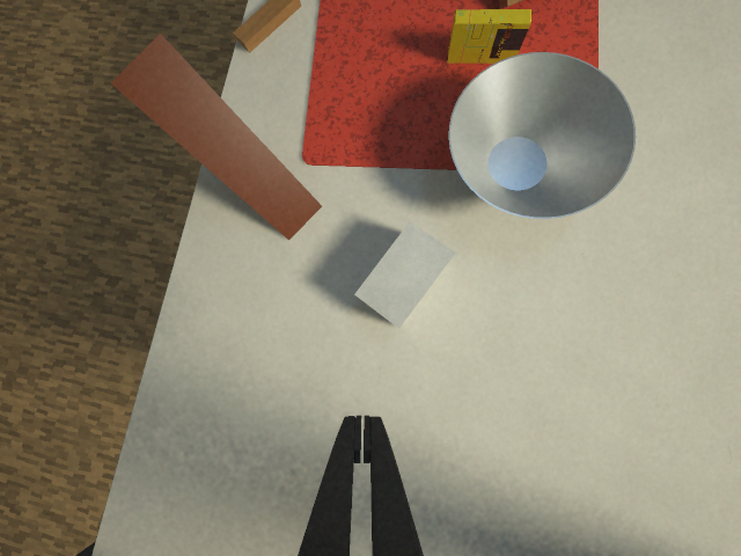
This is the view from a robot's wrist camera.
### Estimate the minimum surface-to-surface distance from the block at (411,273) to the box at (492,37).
7 inches

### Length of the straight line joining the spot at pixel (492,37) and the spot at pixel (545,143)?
4 inches

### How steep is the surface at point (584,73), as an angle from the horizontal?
51 deg

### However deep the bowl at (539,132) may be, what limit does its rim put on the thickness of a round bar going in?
5 inches

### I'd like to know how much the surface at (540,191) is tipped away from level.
49 deg

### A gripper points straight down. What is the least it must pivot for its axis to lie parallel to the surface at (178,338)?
90 deg

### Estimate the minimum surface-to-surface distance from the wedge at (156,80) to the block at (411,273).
3 inches

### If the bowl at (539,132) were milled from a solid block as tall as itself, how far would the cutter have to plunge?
2 inches

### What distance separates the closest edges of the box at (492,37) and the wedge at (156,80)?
7 inches

